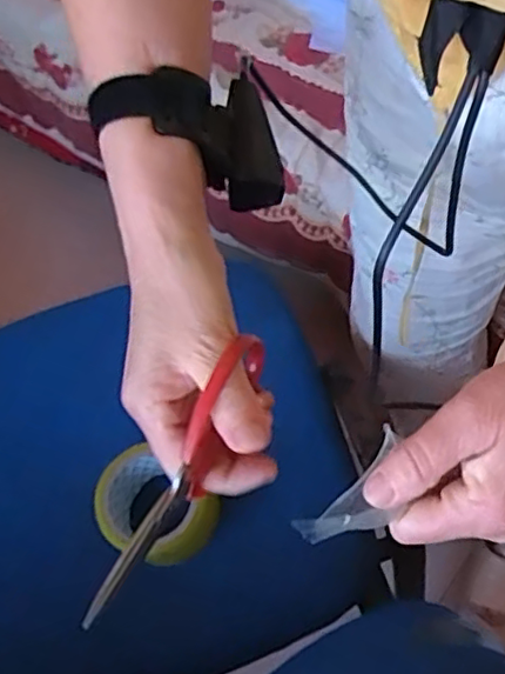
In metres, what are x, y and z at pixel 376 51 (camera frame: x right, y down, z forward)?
(0.087, -0.198, 0.494)

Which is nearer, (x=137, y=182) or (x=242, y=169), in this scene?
(x=137, y=182)

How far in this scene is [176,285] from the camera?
13.22 inches

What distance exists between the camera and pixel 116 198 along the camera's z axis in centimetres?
36.1

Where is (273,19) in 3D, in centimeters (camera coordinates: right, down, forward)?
(2.8, -41.5, 94.6)

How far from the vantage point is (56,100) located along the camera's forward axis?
1112 mm

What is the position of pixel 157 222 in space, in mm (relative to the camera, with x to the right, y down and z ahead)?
(-46, -55, 348)

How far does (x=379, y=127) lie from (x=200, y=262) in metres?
0.262

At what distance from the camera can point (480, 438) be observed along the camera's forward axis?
293mm

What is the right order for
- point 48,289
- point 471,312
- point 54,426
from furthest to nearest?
point 48,289, point 54,426, point 471,312

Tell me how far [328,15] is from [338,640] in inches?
30.19

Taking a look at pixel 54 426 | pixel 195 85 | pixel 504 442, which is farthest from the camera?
pixel 54 426

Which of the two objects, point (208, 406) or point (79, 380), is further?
point (79, 380)

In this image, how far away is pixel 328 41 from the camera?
92.2 cm

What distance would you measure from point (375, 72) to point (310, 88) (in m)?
0.423

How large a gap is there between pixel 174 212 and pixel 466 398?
0.541 feet

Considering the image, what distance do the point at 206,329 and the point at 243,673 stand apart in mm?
427

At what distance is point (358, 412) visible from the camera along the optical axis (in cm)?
66.9

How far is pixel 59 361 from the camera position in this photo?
85.7cm

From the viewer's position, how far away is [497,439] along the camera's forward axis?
0.291 meters

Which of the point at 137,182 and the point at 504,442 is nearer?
the point at 504,442

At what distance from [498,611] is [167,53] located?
0.878 metres

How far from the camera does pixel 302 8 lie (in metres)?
0.940
